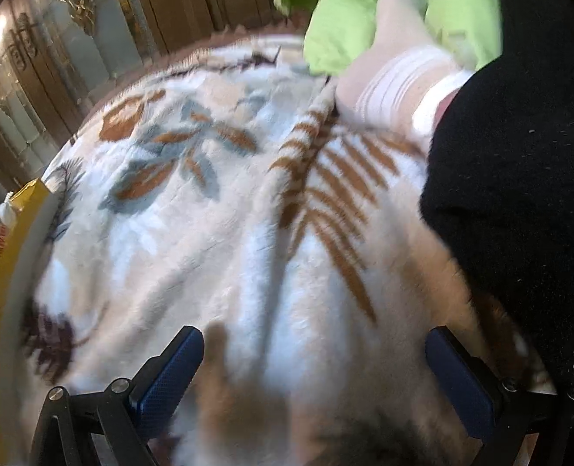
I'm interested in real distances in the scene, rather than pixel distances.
Input: Kindly provide the distance between the spot at pixel (406, 314) and the spot at pixel (407, 181). No need to be exact. Reply in plain English.
Output: Roughly 8cm.
Input: Kindly provide the distance between the spot at pixel (396, 421) and the spot at pixel (518, 225). No need to be exact. Reply in plain English.
Output: Roughly 9cm.
Input: Kindly provide the distance between the spot at pixel (161, 371) and the spot at pixel (264, 236). No need to be exact. Reply in plain English.
Output: Roughly 8cm.
Input: How far is the spot at pixel (161, 371) from where the picture was taken? No need to be exact. Reply in plain English.
Output: Roughly 7cm from the viewpoint.
